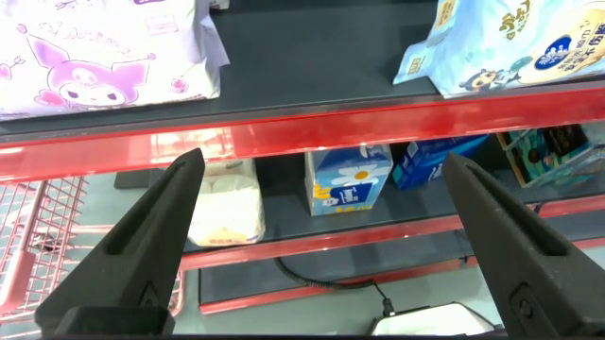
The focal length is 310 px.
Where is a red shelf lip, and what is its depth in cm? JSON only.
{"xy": [55, 156], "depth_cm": 28.2}
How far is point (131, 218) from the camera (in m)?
0.084
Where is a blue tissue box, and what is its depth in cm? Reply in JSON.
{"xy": [347, 171], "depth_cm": 52.6}
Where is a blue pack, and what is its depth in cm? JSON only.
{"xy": [503, 43], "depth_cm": 23.5}
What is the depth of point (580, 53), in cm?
24.9
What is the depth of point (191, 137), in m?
0.289
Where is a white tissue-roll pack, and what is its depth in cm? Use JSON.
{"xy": [99, 55], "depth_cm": 21.9}
